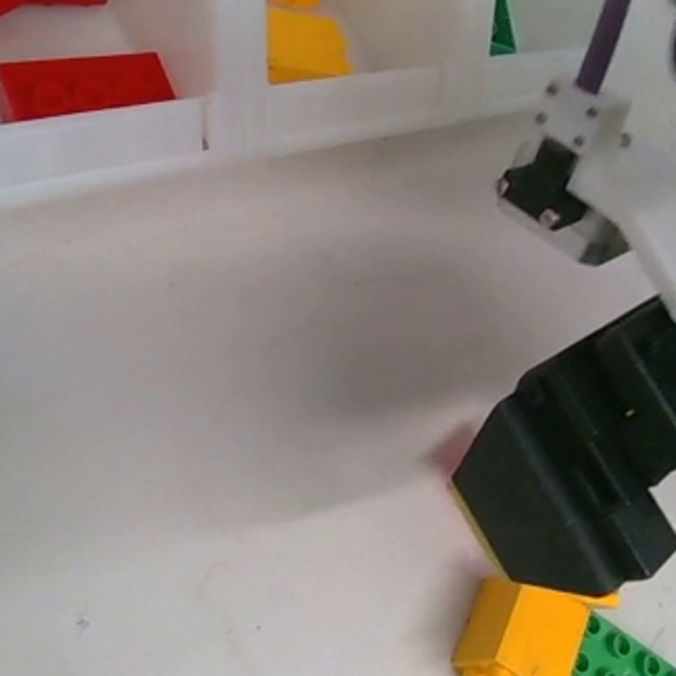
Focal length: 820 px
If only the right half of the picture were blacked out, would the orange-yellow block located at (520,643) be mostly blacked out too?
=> yes
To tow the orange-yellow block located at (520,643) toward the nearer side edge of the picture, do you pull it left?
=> no
